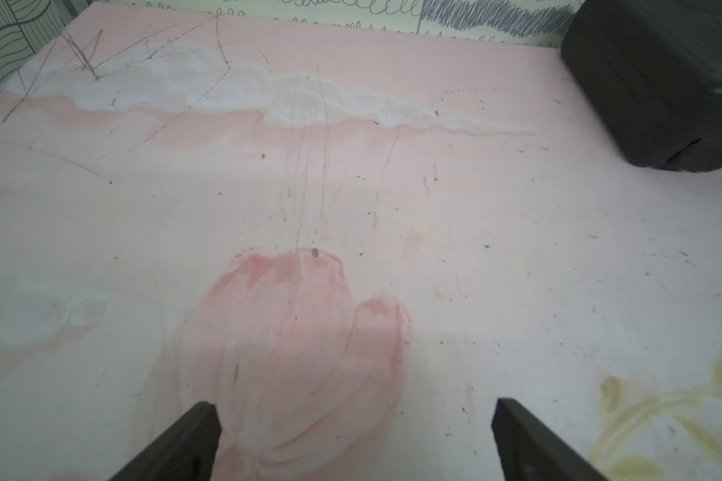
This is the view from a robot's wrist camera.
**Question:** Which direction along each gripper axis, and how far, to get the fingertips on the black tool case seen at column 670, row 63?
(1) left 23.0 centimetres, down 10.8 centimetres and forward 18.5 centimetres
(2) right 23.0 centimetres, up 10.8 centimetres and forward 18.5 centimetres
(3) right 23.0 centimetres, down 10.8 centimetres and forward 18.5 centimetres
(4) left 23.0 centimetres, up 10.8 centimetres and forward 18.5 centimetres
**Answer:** (2)

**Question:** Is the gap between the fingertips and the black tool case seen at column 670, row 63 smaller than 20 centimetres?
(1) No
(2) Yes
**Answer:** (1)

